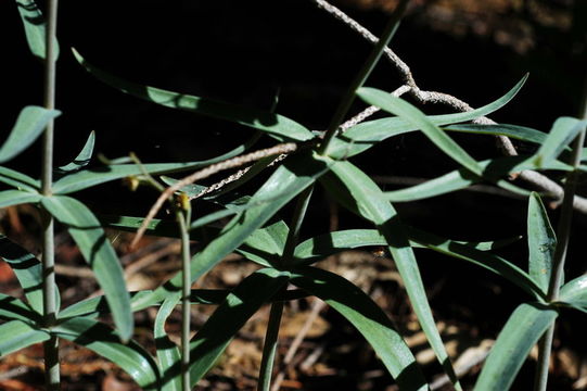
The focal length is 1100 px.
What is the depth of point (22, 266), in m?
0.465
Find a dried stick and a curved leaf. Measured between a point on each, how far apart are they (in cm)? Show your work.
Dried stick: pixel (208, 173), depth ≈ 39.7 cm
Curved leaf: pixel (206, 106), depth ≈ 41.9 cm
Gap in the image plane ≈ 2.6 cm
Depth gap = 41.9 − 39.7 = 2.2 cm
Total distance = √(gap in the image plane² + depth gap²) = √(2.6² + 2.2²) = 3.4 cm
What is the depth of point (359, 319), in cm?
44.4
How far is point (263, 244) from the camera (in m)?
0.473
